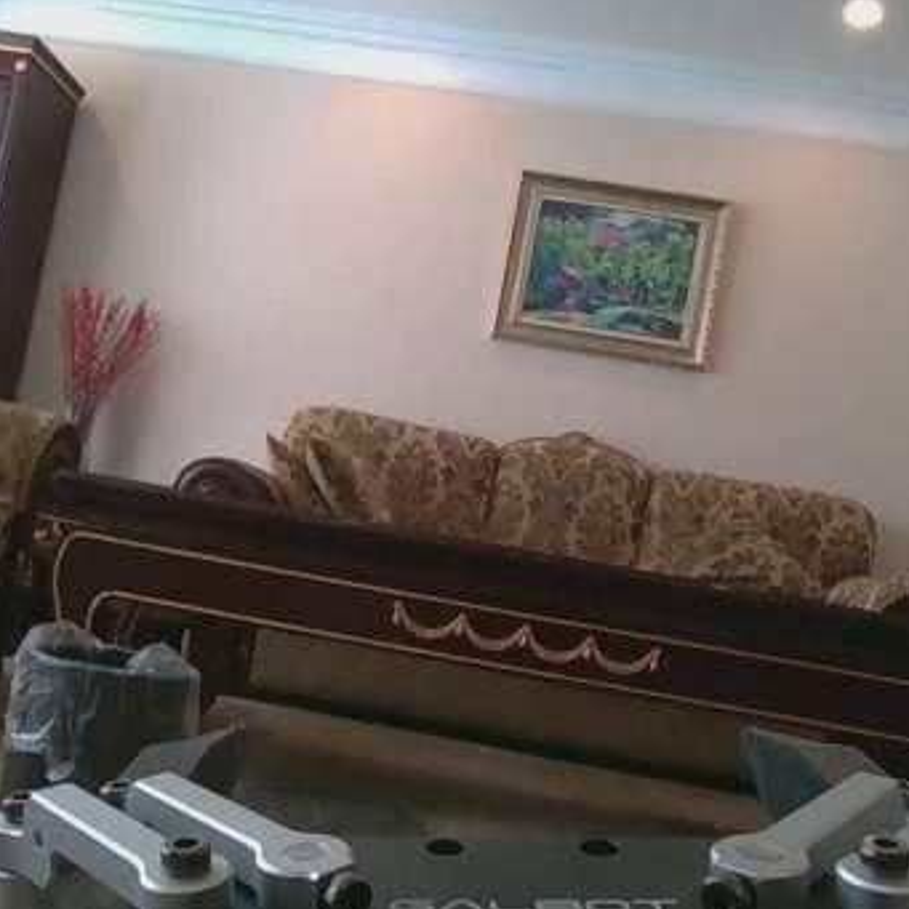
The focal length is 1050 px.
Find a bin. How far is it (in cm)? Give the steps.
Location: (94, 699)
Edge pixels: (6, 707), (198, 707)
Size in the image = 198 − 6 = 192 px
Physical size ≈ 23.3 cm
Distance from the camera = focal length × physical size ÷ size in the image = 1050 × 23.3 ÷ 192 = 127.4 cm
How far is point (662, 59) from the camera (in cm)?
395.8
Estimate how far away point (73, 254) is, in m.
4.116
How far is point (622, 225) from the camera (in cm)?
393.9
